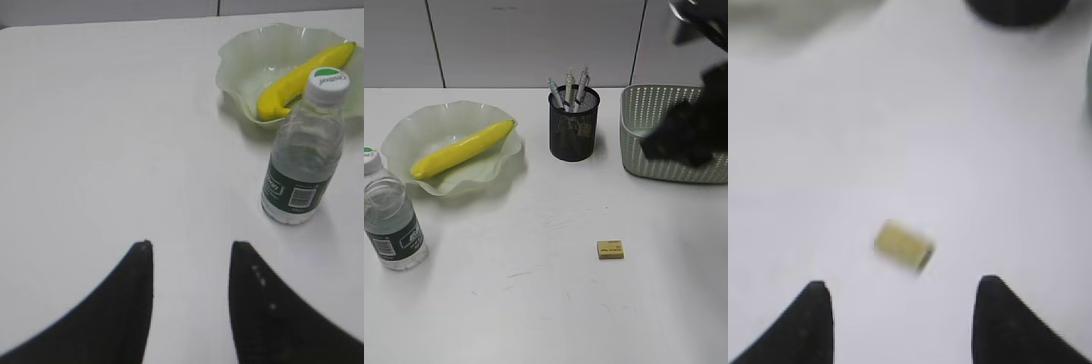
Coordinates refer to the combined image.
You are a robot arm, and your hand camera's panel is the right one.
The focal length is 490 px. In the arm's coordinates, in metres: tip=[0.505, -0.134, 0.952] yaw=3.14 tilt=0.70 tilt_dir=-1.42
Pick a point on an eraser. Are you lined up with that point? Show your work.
Eraser: at (904, 246)
Spot straight below the gripper: (935, 335)
Error right in the image ≈ -0.019 m
Error up in the image ≈ 0.055 m
Image right, in the arm's axes = (cos(yaw), sin(yaw)) = (cos(3.14), sin(3.14)) = (-1.000, 0.002)
Image up, in the arm's axes = (-sin(yaw), cos(yaw)) = (-0.002, -1.000)
Move = error right * image right + error up * image up = -0.019 * (-1.000, 0.002) + 0.055 * (-0.002, -1.000) = (0.019, -0.055) m
Goal = tip + move = (0.505, -0.134) + (0.019, -0.055) = (0.524, -0.189) m
Length of the move = sqrt(0.019^2 + (-0.055)^2) = 0.058 m
Lined up (within 0.02 m)? 0.058 >= 0.02, so no
